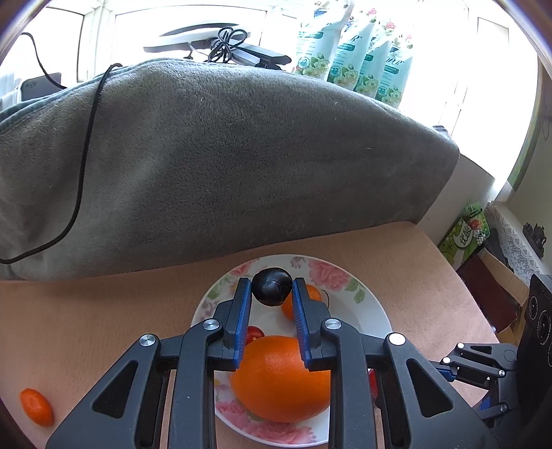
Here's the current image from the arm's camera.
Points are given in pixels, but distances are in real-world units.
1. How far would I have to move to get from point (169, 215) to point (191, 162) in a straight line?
4.3 centimeters
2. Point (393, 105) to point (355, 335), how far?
47.4 centimeters
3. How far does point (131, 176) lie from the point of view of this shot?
12.0 centimeters
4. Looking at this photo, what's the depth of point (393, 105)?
34.8 centimeters
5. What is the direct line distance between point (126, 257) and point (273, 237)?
14.9 centimeters
